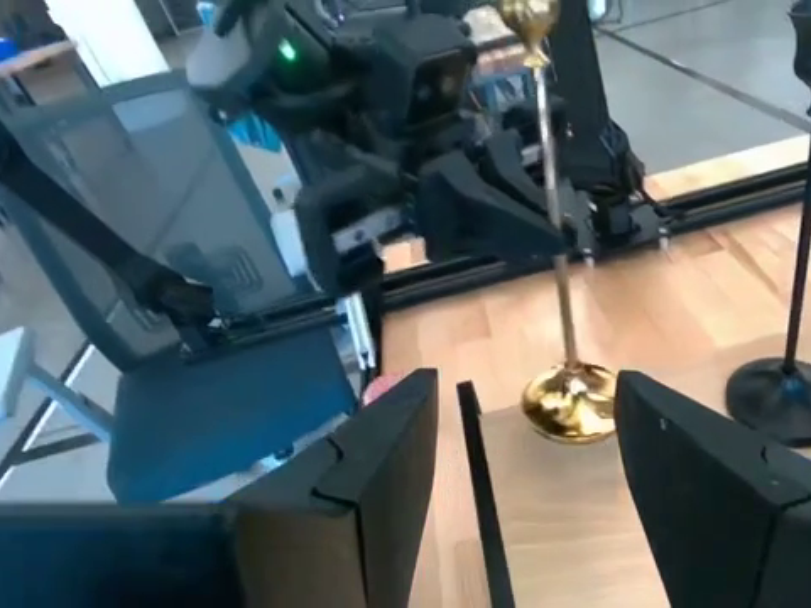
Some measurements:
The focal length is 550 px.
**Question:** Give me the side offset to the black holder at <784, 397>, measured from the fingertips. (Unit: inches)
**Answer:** Right: 6.8 in.

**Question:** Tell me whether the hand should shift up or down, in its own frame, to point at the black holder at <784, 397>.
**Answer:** Down.

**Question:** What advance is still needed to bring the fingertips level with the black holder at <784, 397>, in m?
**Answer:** Roughly 0.191 m.

